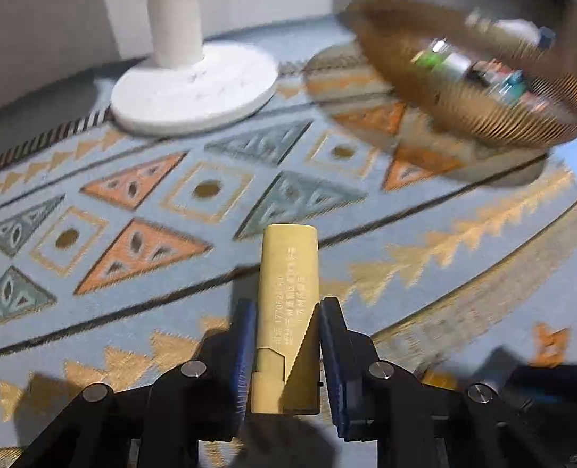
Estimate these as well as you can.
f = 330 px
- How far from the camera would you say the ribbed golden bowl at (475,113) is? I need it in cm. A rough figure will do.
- 19 cm
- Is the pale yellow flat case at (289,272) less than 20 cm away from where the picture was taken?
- yes
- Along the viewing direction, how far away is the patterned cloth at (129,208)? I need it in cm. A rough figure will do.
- 19 cm
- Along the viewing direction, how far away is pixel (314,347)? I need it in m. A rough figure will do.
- 0.11 m
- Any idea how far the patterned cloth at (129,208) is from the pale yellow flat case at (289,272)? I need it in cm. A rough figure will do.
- 13 cm
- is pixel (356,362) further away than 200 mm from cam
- no
